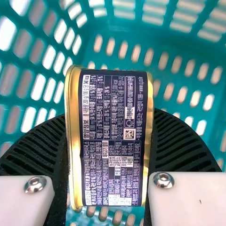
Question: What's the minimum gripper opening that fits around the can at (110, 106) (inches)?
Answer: 1.9

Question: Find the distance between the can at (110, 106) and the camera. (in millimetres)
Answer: 100

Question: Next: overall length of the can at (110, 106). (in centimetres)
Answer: 8.2

